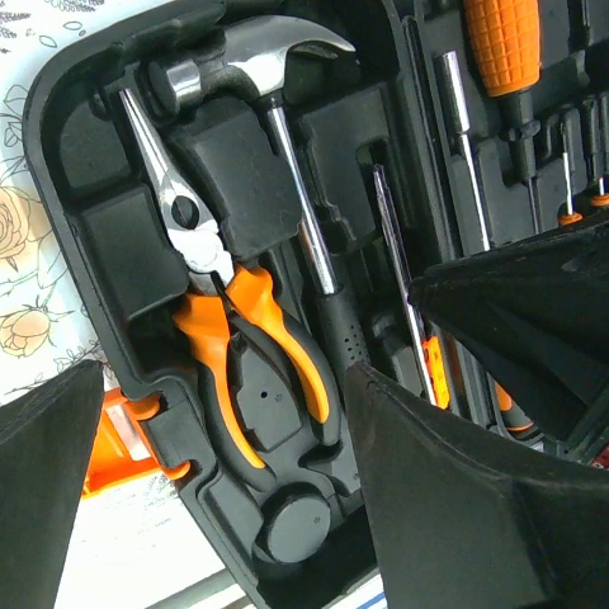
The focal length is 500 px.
For someone standing across from the camera and looking straight back at it, is the pliers near [193, 229] to the right or left of the screwdriver near [503, 26]?
(A) right (B) left

A

If the arm is centered on the screwdriver near [503, 26] and needs to be centered on the pliers near [193, 229], does it move left or right in the camera view?
(A) right (B) left

B

